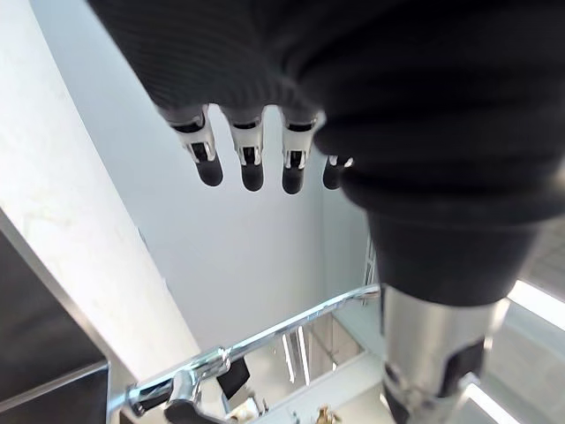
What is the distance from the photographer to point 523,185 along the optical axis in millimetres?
47

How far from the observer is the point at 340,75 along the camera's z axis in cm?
5.0

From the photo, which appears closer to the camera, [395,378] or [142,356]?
[395,378]

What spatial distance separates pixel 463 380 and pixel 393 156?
61 millimetres

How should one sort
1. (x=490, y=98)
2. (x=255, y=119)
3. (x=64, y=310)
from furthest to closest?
(x=64, y=310) → (x=255, y=119) → (x=490, y=98)

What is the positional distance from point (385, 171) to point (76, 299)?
42.1 cm

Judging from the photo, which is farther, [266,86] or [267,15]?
[266,86]

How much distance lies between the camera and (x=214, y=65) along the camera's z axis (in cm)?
6.5

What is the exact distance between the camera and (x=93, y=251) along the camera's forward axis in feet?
1.49

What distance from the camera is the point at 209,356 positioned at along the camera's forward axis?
38.4cm

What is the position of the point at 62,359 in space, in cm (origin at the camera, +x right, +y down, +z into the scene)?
(-23.9, 14.6, 27.5)

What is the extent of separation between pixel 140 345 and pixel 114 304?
113 millimetres

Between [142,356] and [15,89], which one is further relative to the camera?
[142,356]

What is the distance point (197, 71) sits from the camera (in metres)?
0.07

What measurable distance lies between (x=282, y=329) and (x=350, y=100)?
1.361 ft

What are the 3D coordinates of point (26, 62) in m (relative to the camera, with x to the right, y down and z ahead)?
(-0.489, -0.289, 0.481)

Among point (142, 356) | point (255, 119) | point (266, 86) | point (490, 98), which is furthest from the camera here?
point (142, 356)

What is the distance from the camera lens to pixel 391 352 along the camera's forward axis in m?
0.08

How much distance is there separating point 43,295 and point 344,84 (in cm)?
32.1

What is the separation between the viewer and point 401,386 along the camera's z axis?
0.08 meters

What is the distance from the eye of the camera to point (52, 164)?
430 millimetres

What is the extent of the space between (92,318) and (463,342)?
44.5 cm

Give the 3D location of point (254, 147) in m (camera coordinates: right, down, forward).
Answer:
(-0.021, -0.041, 0.153)
